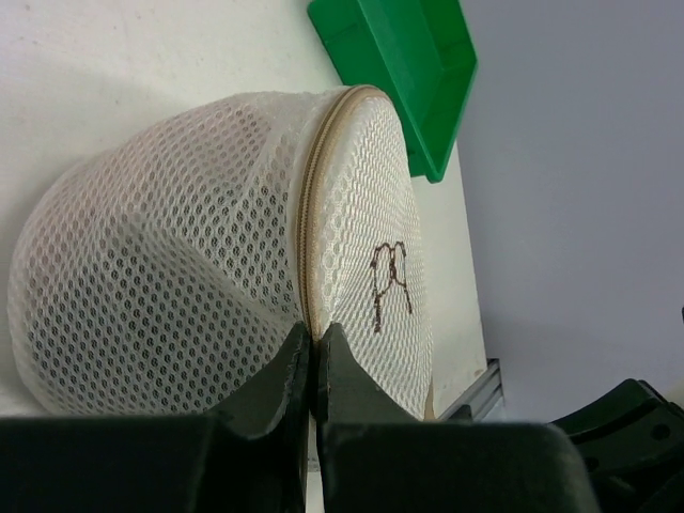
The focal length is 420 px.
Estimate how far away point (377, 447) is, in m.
0.032
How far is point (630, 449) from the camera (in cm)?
18.1
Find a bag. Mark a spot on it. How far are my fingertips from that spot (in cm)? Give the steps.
Where the fingertips would meet: pixel (325, 328), depth ≈ 14.8 cm
Bag: pixel (254, 214), depth ≈ 13.7 cm
Ahead = object depth - fingertip depth = 13.7 - 14.8 = -1.1 cm
Right of the fingertips ≈ -2.3 cm
Down from the fingertips ≈ -3.9 cm
Total distance = √(ahead² + right² + down²) = √((-1.1)² + (-2.3)² + (-3.9)²) = 4.7 cm
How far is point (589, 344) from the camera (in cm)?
71.5
